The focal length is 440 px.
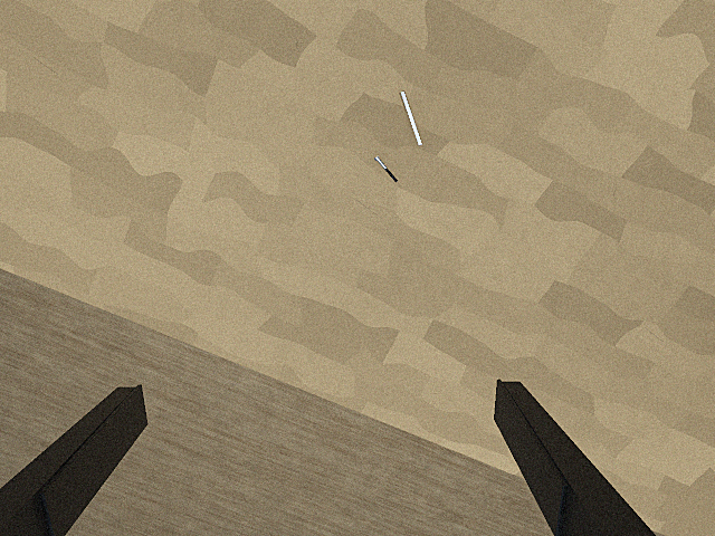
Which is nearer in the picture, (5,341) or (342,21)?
(342,21)

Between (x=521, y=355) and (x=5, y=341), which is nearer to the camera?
(x=521, y=355)

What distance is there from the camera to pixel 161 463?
1508mm

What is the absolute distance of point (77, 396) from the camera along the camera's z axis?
56.94 inches

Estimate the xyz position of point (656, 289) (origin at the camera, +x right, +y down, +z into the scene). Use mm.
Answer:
(272, 20, 396)

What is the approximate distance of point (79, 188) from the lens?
39.0 centimetres

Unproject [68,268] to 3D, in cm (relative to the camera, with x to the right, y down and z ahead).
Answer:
(-27.3, 0.1, 41.2)

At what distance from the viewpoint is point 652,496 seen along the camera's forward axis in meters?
0.458

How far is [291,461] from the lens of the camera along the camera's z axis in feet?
4.873

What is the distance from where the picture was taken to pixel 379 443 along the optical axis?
4.764ft

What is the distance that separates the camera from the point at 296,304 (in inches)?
16.27

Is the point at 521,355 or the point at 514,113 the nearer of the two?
the point at 514,113

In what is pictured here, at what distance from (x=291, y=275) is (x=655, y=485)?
43.5 cm

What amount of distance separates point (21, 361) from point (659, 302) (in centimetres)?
172.8

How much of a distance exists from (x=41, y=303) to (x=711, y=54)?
164.3 centimetres

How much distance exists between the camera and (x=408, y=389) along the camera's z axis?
43.4cm

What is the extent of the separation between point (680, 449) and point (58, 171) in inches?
25.74
